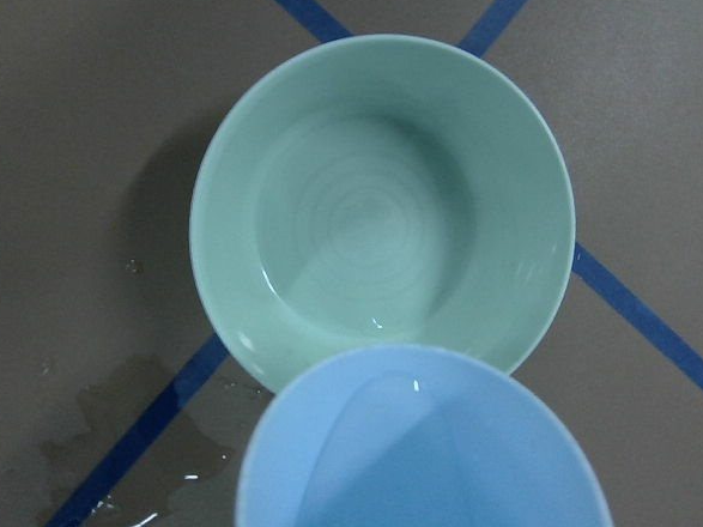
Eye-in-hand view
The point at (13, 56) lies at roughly 19.2 centimeters from the camera.
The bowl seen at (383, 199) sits 20.8 centimeters from the camera.
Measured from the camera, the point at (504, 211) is 19.7 centimeters away.
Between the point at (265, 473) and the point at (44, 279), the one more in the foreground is the point at (265, 473).
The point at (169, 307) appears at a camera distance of 20.7 centimeters.
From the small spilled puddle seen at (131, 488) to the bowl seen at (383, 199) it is 14.7 centimeters.
